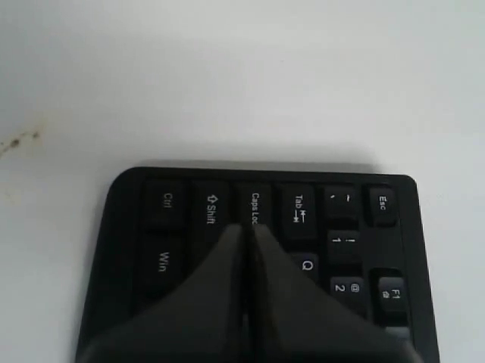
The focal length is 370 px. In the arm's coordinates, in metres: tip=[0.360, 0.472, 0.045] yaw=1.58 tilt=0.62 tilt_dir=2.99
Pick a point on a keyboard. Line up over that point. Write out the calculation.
Keyboard: pixel (349, 228)
Going straight down, the gripper lands at: (229, 269)
Offset right in the image ≈ 0.049 m
Offset up in the image ≈ 0.018 m
Image right, in the arm's axes = (cos(yaw), sin(yaw)) = (cos(1.58), sin(1.58)) = (-0.009, 1.000)
Image up, in the arm's axes = (-sin(yaw), cos(yaw)) = (-1.000, -0.009)
Move = offset right × image right + offset up × image up = 0.049 × (-0.009, 1.000) + 0.018 × (-1.000, -0.009) = (-0.018, 0.049) m
Target = tip + move = (0.360, 0.472) + (-0.018, 0.049) = (0.342, 0.521) m
Length of the move = √((-0.018)² + 0.049²) = 0.052 m
Already lined up (within 0.02 m)? 0.052 ≥ 0.02, so no
